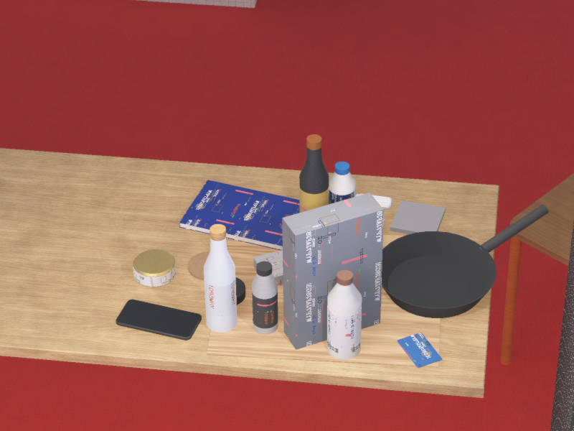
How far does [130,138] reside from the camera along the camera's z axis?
5.600m

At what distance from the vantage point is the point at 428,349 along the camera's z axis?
345.2 cm

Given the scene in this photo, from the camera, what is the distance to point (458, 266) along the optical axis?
11.948 ft

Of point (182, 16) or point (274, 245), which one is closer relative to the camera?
point (274, 245)

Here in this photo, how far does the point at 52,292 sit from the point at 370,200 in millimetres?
689

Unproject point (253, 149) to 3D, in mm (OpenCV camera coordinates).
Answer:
(-102, -201, 5549)

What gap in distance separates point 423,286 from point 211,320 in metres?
0.435

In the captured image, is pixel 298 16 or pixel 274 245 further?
pixel 298 16

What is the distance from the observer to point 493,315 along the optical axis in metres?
4.933

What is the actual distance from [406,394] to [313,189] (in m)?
1.198

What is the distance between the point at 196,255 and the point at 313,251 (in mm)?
421

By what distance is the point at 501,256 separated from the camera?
5.132m

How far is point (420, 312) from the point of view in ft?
11.517

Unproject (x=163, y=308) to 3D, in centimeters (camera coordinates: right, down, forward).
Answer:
(-24.1, 18.2, 354.5)

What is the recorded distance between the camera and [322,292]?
11.140 ft

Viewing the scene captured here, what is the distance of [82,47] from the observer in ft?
19.724

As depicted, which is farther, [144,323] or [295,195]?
[295,195]
